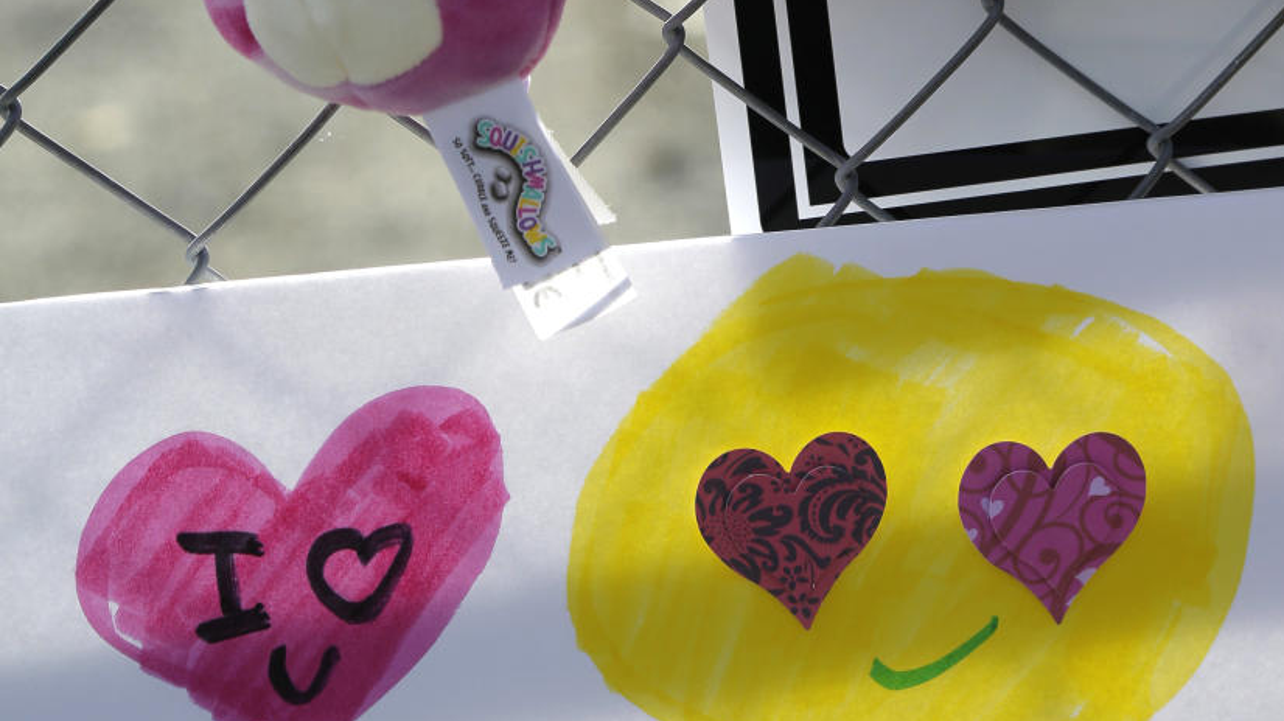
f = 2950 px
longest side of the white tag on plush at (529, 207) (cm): 4.6
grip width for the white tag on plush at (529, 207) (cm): 2.0
